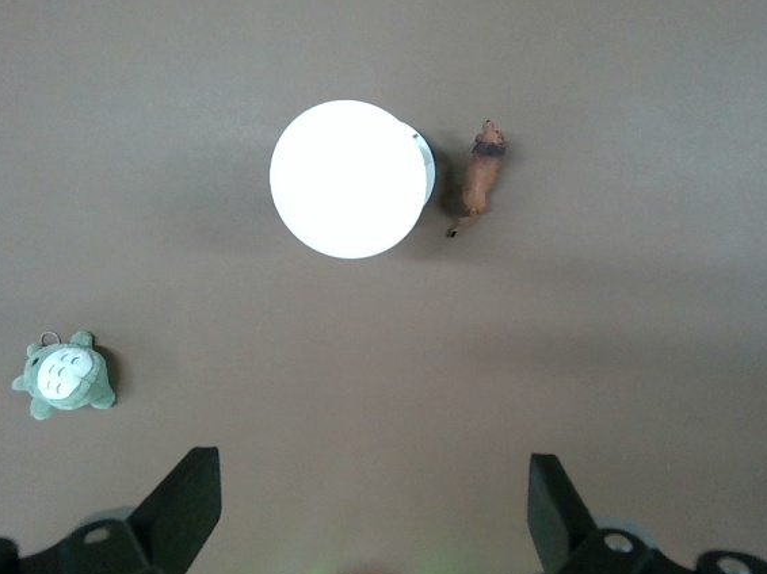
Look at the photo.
Tell me whether the jaws would still fall short of the brown plush at (489, 146) once pushed 800mm along their axis.
[1] Yes
[2] No
Answer: [2]
Give me the in-plane correction for aiming the gripper at the brown plush at (489, 146).
[1] left 91mm; up 168mm
[2] right 91mm; down 168mm
[3] left 91mm; down 168mm
[4] right 91mm; up 168mm
Answer: [4]
